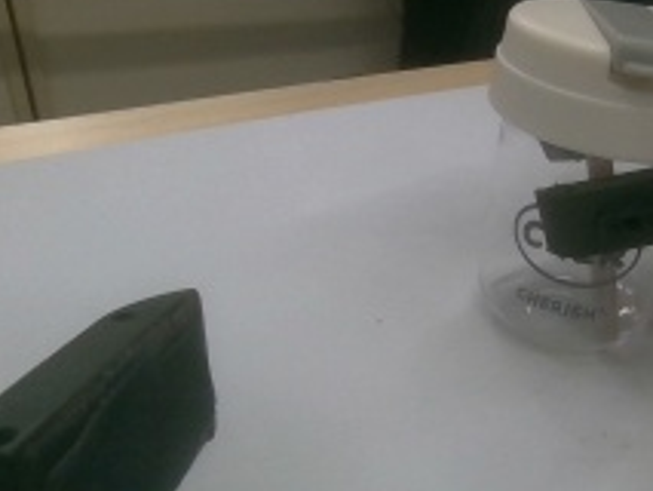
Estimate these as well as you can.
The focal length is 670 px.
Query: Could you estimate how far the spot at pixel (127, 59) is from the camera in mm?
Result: The depth is 1514 mm.
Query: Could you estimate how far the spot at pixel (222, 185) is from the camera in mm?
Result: The depth is 350 mm.
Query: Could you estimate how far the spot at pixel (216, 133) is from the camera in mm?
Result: The depth is 405 mm.
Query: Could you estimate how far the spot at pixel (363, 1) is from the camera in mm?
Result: The depth is 1756 mm.
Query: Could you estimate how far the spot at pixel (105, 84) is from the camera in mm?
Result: The depth is 1516 mm.
